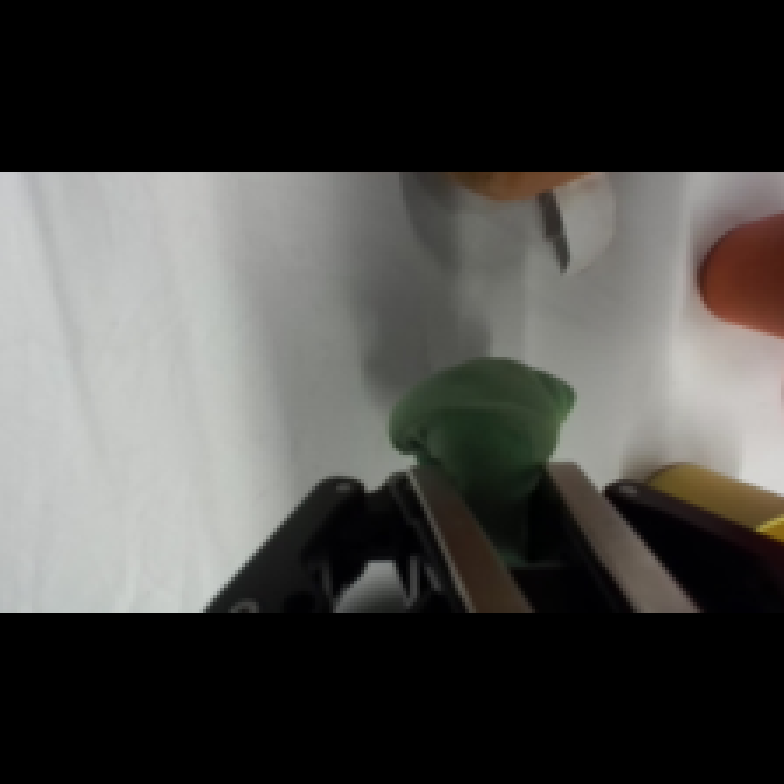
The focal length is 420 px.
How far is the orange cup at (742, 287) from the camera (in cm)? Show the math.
Actual span ≈ 5.3 cm
Edges: (742, 225), (742, 323)
Span in the image = 323 - 225 = 98 px
Distance from the camera = focal length · actual span / span in the image = 420 · 5.3 / 98 = 22.7 cm
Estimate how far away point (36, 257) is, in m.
0.226
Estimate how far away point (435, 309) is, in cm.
24.3
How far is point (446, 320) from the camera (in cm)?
24.5
